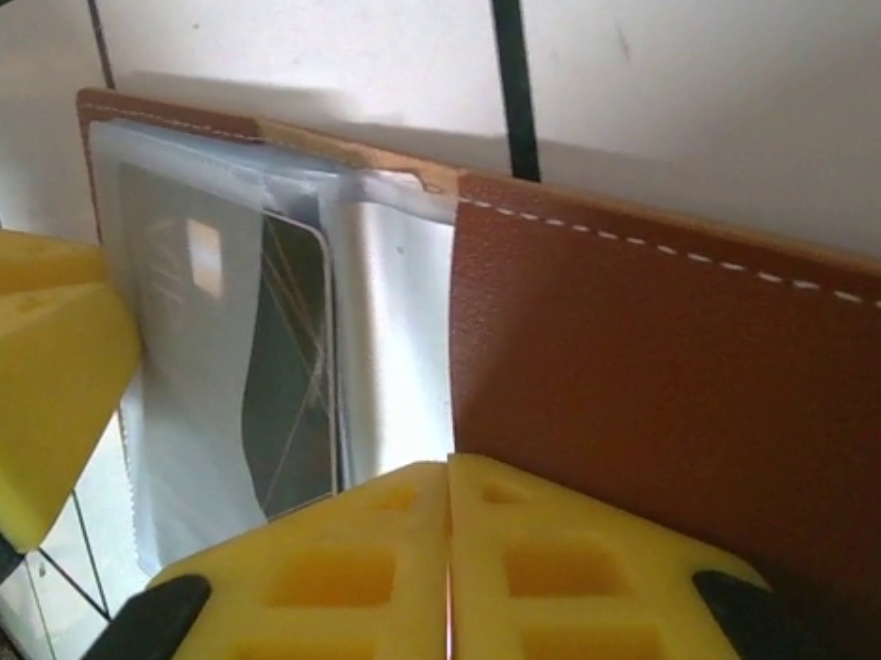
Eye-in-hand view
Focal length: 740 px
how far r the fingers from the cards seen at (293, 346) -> ~31mm
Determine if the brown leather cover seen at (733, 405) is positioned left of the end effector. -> Nope
